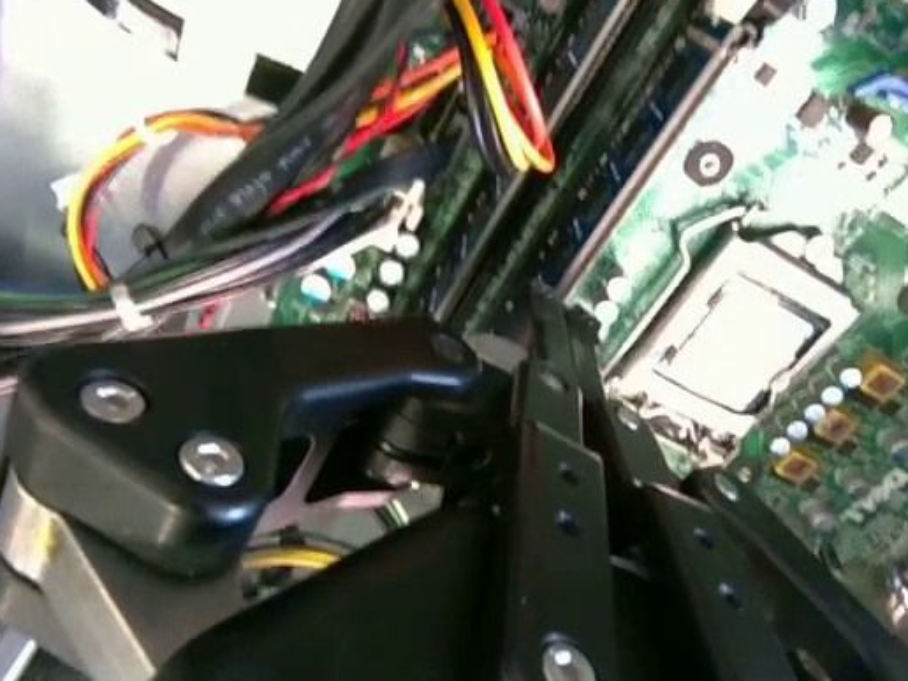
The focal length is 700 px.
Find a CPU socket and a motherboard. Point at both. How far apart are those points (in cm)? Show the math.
CPU socket: pixel (755, 315), depth: about 18.8 cm
Motherboard: pixel (799, 222), depth: about 17.8 cm
Offset across the image: about 2.4 cm
Depth offset = 18.8 - 17.8 = 1.0 cm
Distance = sqrt(offset across the image^2 + depth offset^2) = sqrt(2.4^2 + 1.0^2) = 2.6 cm
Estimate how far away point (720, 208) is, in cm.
17.6
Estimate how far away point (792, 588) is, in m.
0.10
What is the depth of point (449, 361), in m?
0.11
